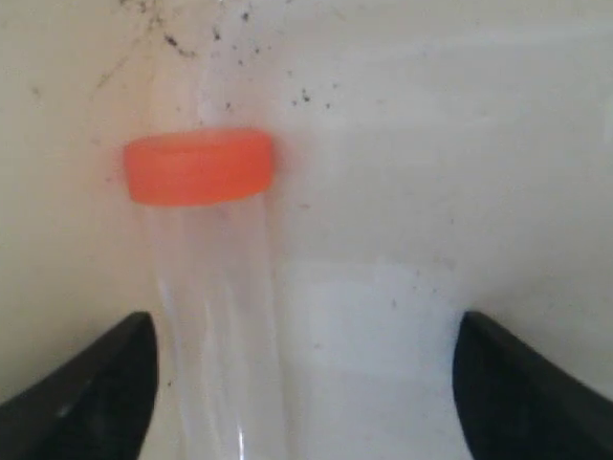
1. Quick one: depth of the orange cap near (198,167) (m)?
0.101m.
2. Quick one: depth of the spot at (433,389) (m)?
0.123m.
3. Quick one: depth of the spot at (472,132) (m)?
0.103m.
